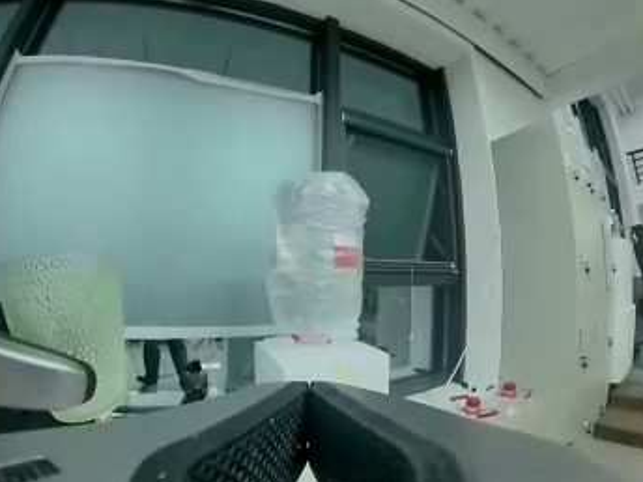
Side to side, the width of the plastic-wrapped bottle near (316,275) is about 23 cm.
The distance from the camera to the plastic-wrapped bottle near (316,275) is 70 cm.
